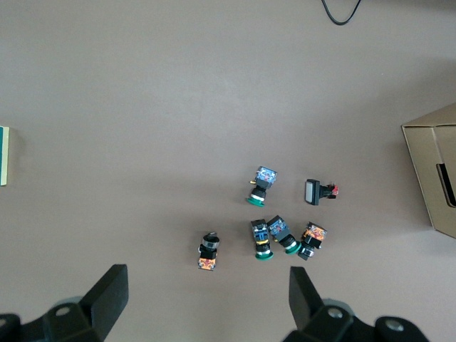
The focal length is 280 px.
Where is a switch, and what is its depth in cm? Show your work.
Position in the image: (3, 155)
Endpoints: (4, 127), (4, 185)
Size in pixels = 185 - 127 = 58 px
Real size: about 11.6 cm
Distance = focal length * real size / size in pixels = 280 * 11.6 / 58 = 56.0 cm
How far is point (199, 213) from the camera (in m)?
0.583
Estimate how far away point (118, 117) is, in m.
0.555
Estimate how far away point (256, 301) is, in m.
0.612
